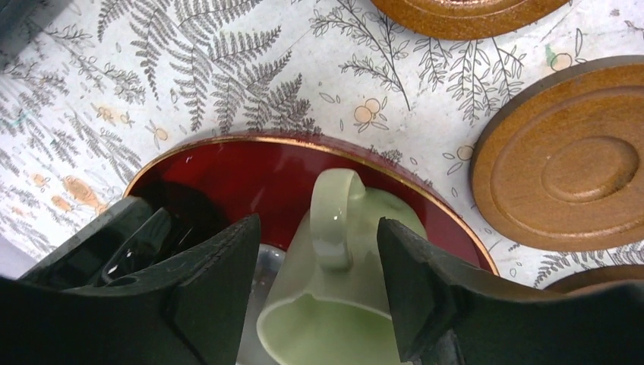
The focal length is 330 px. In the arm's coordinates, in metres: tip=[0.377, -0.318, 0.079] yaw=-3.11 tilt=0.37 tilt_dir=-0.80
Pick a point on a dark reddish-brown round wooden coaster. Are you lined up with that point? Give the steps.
Dark reddish-brown round wooden coaster: pixel (557, 176)
Where the gripper would land: (343, 165)
Offset right in the picture ≈ 0.114 m
Offset up in the picture ≈ 0.007 m (measured parallel to the ground, though from here the point appears below the landing spot)
Picture right, in the arm's axes = (cos(yaw), sin(yaw)) = (cos(-3.11), sin(-3.11)) = (-1.000, -0.032)
Picture up, in the arm's axes = (-sin(yaw), cos(yaw)) = (0.032, -1.000)
Move = offset right × picture right + offset up × picture up = 0.114 × (-1.000, -0.032) + 0.007 × (0.032, -1.000) = (-0.114, -0.011) m
New position = tip + move = (0.377, -0.318) + (-0.114, -0.011) = (0.263, -0.329) m
Distance to move = √((-0.114)² + (-0.011)²) = 0.115 m
Lined up (within 0.02 m)? 0.115 ≥ 0.02, so no
